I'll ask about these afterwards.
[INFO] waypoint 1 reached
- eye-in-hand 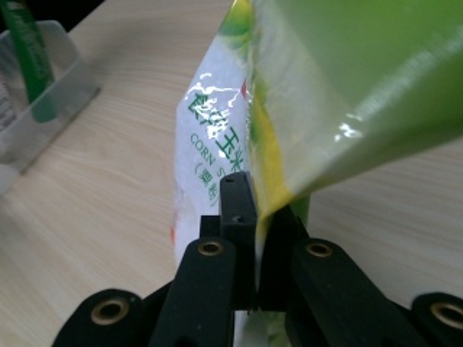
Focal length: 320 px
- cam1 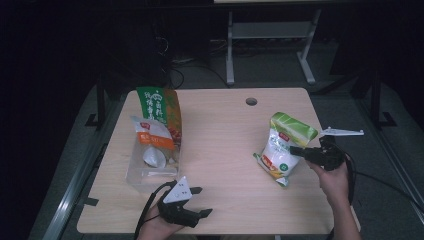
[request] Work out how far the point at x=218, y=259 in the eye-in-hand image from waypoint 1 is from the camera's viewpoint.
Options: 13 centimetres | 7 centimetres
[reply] 7 centimetres
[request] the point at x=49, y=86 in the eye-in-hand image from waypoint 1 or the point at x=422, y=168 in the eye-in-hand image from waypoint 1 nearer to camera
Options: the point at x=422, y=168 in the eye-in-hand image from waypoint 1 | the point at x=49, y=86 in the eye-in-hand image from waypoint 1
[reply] the point at x=422, y=168 in the eye-in-hand image from waypoint 1
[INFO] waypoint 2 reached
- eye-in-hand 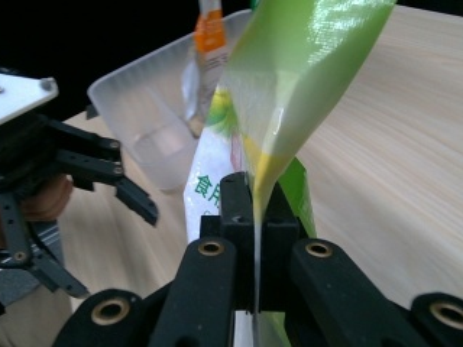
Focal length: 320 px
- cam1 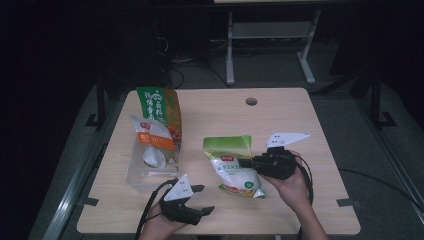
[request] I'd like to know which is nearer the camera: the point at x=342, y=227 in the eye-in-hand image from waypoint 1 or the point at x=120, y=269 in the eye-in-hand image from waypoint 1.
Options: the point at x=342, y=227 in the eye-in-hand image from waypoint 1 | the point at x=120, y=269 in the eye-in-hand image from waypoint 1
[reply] the point at x=342, y=227 in the eye-in-hand image from waypoint 1
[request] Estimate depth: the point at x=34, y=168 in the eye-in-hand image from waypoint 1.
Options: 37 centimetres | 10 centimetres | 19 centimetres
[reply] 37 centimetres
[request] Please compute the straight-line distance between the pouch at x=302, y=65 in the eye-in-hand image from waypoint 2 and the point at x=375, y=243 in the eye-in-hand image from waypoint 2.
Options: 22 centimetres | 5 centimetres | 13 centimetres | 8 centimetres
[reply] 22 centimetres
